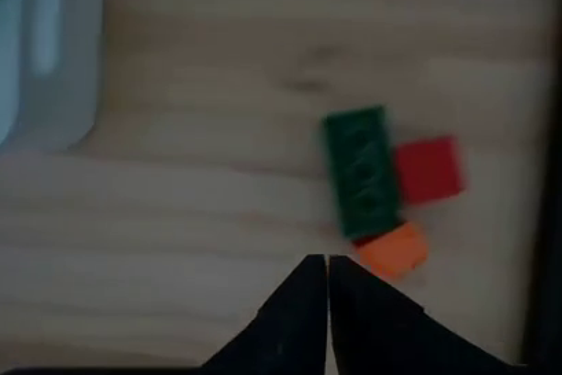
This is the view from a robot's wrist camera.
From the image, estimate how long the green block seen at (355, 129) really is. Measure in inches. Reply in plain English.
The overall length of the green block seen at (355, 129) works out to 2.5 inches.
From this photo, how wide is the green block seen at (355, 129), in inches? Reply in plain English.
Edge to edge, the green block seen at (355, 129) spans 1.3 inches.
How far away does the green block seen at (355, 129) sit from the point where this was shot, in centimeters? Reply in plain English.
From where the picture was taken, the green block seen at (355, 129) is about 22.7 centimeters away.
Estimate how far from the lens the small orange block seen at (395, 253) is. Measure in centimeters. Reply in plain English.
In camera coordinates, the small orange block seen at (395, 253) has a depth of 22.4 centimeters.
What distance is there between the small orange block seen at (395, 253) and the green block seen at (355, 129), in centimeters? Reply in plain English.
The straight-line distance between the small orange block seen at (395, 253) and the green block seen at (355, 129) is 6.5 centimeters.
